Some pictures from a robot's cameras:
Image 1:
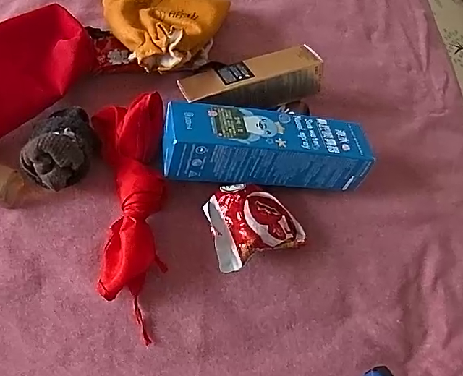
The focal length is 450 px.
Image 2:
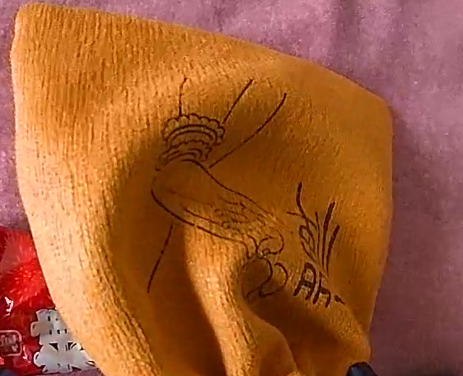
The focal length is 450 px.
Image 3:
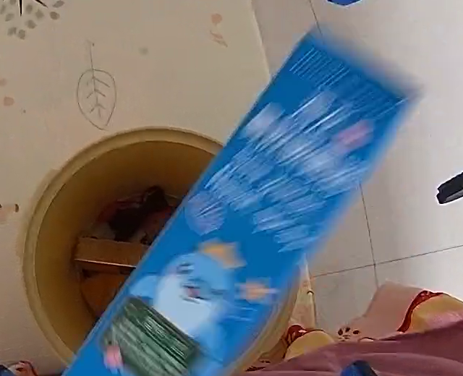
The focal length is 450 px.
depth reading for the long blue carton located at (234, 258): 15.1 centimetres
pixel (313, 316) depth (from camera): 74.8 centimetres
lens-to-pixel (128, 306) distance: 16.1 centimetres
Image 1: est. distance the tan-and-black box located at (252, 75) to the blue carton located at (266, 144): 6.9 centimetres
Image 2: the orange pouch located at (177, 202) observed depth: 9.4 centimetres
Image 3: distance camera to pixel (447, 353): 33.4 centimetres
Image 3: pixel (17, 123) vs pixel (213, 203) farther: pixel (17, 123)
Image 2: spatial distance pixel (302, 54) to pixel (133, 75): 7.4 centimetres
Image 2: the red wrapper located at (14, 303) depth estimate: 10.2 centimetres
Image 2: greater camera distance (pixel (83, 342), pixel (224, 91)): pixel (224, 91)
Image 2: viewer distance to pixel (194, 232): 9.2 centimetres
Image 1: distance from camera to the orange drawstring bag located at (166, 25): 36.6 centimetres
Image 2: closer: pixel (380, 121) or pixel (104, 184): pixel (104, 184)
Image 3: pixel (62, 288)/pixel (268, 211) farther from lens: pixel (62, 288)
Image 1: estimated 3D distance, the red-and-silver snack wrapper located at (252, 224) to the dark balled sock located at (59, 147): 15.4 centimetres
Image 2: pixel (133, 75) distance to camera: 9.9 centimetres
